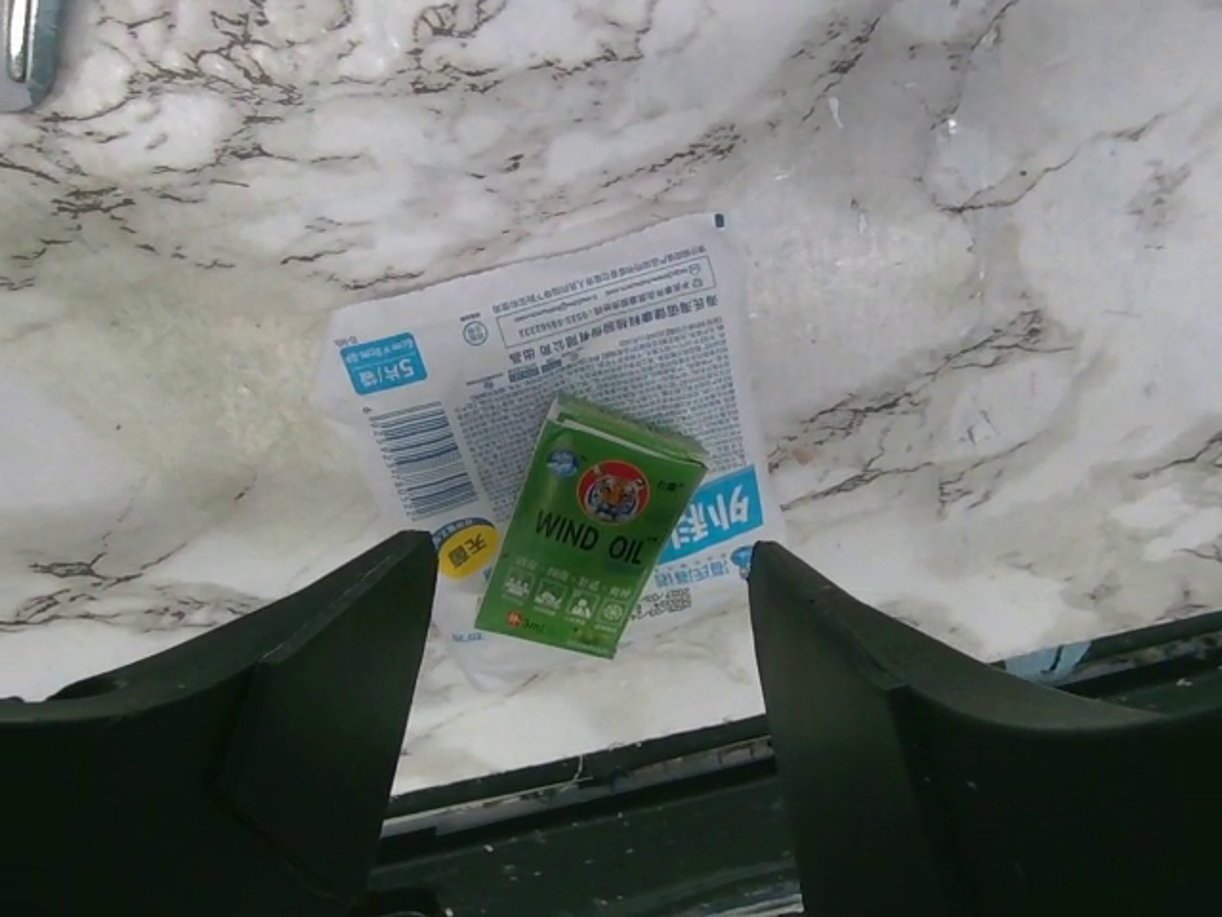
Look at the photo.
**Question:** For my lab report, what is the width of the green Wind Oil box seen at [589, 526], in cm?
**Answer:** That'd be about 3.4 cm.

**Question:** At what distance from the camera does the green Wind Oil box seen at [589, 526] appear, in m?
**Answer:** It's roughly 0.162 m from the lens.

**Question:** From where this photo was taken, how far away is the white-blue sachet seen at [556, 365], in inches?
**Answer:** The camera is 6.4 in from the white-blue sachet seen at [556, 365].

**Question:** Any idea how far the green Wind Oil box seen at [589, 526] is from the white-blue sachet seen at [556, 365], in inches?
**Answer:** 1.4 in or so.

